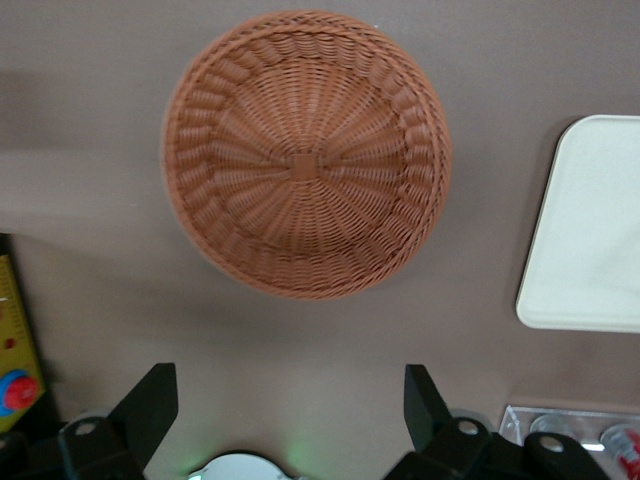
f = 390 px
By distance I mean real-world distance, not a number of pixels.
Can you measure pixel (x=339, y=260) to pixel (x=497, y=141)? Best guess: 22.2 centimeters.
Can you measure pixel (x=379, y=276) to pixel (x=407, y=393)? Best guess: 29.8 centimeters.
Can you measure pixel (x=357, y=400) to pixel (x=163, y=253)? Best guess: 35.1 centimeters.
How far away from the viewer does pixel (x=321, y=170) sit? About 43.8 centimeters from the camera.
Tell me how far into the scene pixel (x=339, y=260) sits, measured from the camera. Depth: 46.8 centimeters.
